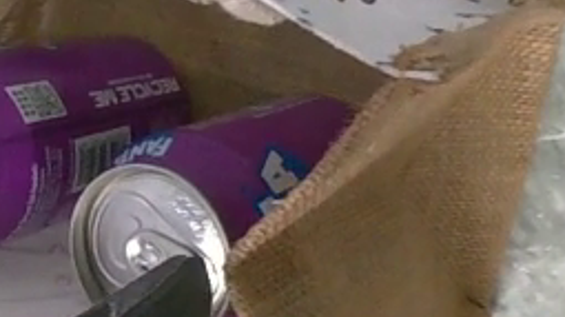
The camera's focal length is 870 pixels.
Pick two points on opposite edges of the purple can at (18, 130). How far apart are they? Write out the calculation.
Actual size ≈ 6.0 cm
Opposite edges: (11, 50), (27, 231)
Size in pixels = √((27 − 11)² + (231 − 50)²) = 182 px
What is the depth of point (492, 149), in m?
0.299
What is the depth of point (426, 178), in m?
0.273
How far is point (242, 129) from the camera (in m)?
0.267
